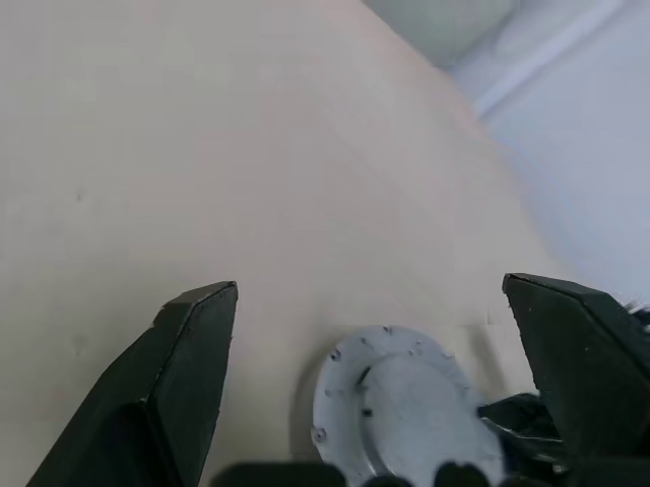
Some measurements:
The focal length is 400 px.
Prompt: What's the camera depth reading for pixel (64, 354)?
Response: 4.5 inches.

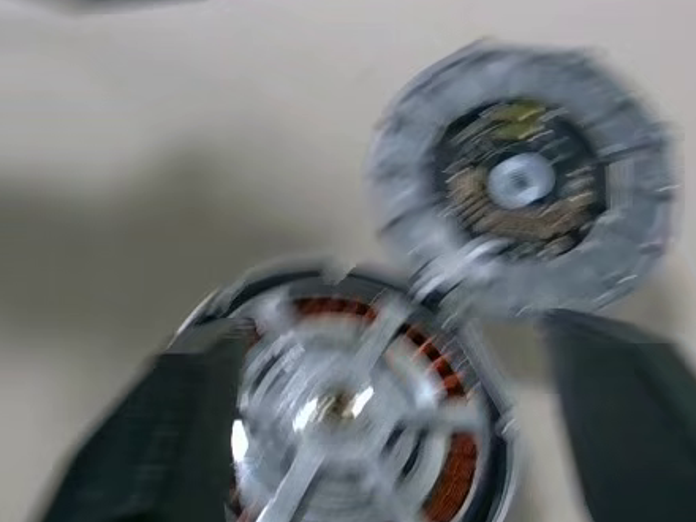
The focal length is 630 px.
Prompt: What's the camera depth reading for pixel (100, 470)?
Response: 2.6 inches.

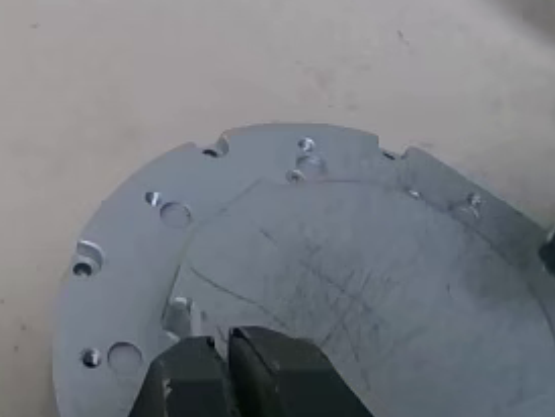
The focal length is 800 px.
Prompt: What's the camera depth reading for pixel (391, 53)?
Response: 8.3 inches.

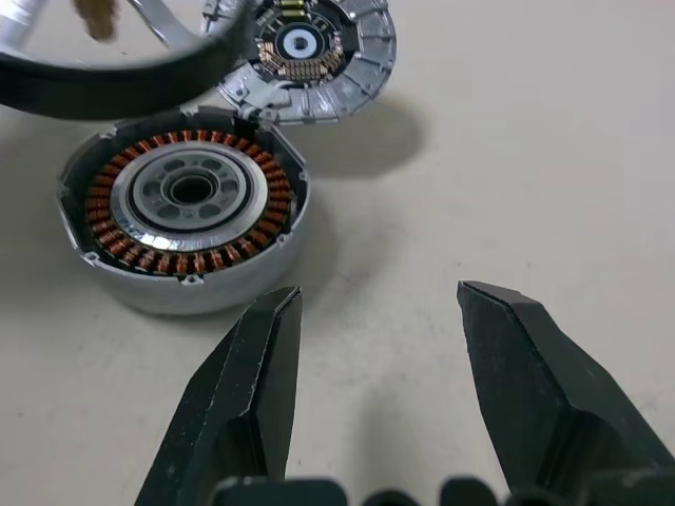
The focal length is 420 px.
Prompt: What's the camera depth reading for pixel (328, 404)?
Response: 5.6 inches.

